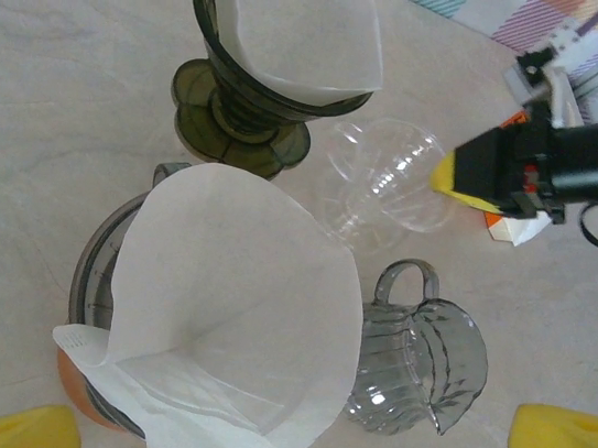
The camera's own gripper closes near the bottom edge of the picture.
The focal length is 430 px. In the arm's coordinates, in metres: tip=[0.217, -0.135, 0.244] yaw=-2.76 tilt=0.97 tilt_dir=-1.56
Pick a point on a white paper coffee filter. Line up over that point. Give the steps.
White paper coffee filter: at (228, 352)
Going straight down, the gripper lands at: (218, 438)
Gap right in the picture ≈ 0.023 m
Gap up in the picture ≈ 0.040 m
Picture right, in the arm's axes = (cos(yaw), sin(yaw)) = (cos(-2.76), sin(-2.76)) = (-0.928, -0.372)
Picture up, in the arm's axes = (-sin(yaw), cos(yaw)) = (0.372, -0.928)
Move = gap right * picture right + gap up * picture up = 0.023 * (-0.928, -0.372) + 0.040 * (0.372, -0.928) = (-0.006, -0.046) m
Target = tip + move = (0.217, -0.135) + (-0.006, -0.046) = (0.211, -0.181) m
Distance to move = sqrt((-0.006)^2 + (-0.046)^2) = 0.046 m
Lined up to begin with (within 0.02 m)? 0.046 >= 0.02, so no
